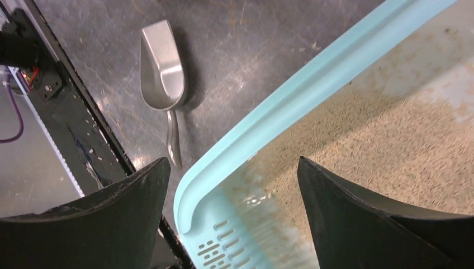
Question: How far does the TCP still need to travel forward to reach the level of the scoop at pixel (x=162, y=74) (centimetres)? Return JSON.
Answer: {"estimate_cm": 26.2}

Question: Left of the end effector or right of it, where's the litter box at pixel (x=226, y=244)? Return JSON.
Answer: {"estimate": "left"}

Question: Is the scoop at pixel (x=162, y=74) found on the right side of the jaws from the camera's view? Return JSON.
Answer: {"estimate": false}

